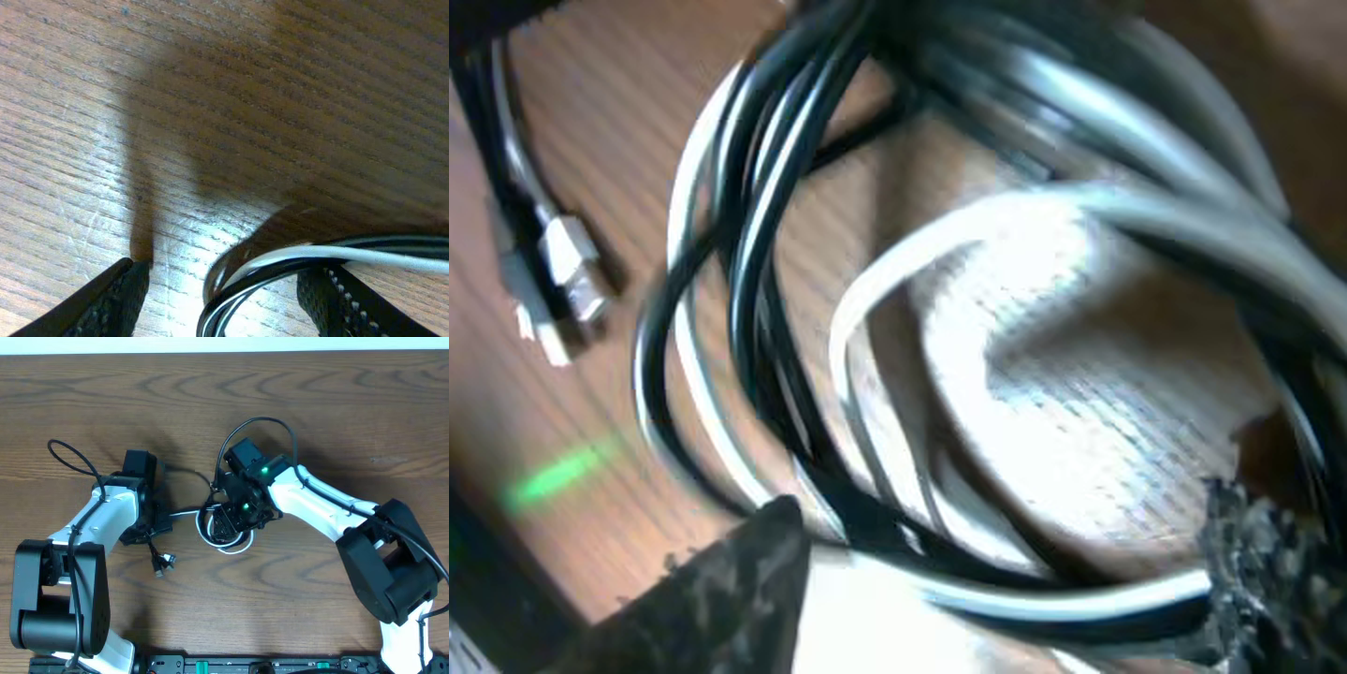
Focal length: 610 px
In the photo, the silver-tipped plug seen at column 578, row 294 is found to the left of the gripper.
